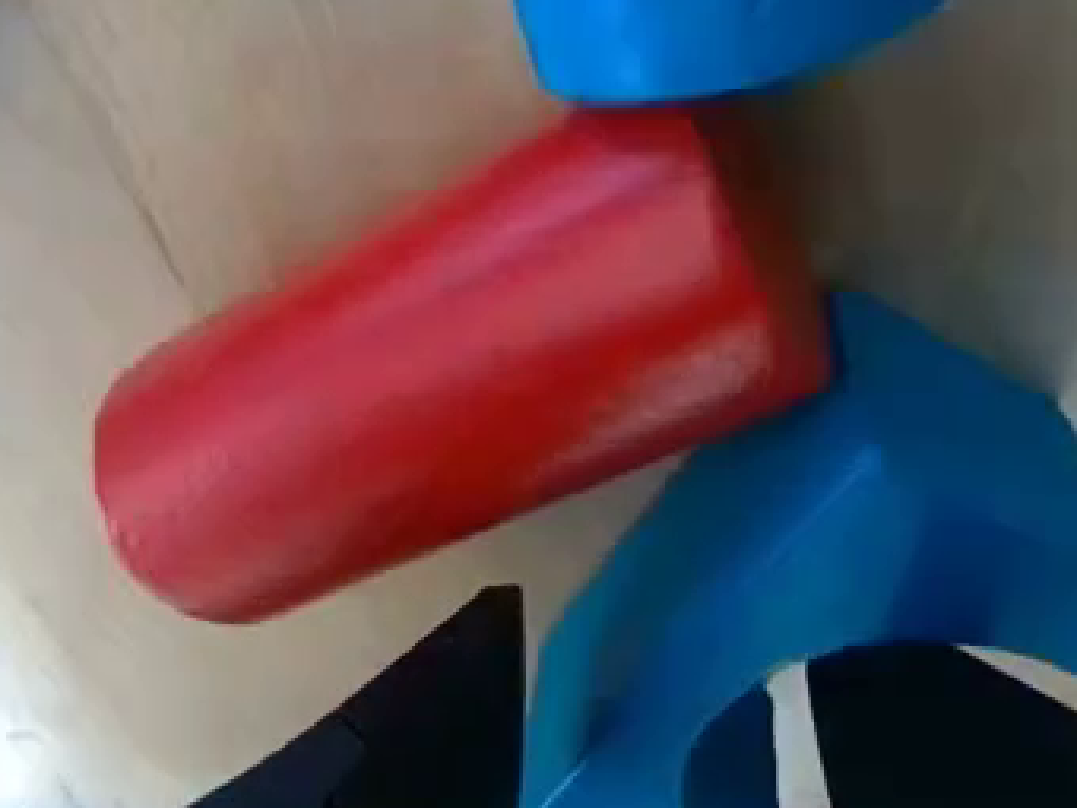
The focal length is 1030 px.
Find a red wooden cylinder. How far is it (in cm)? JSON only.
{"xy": [562, 327], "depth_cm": 7.5}
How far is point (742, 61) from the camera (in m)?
0.06
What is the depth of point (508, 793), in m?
0.09
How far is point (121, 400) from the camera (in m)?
0.09
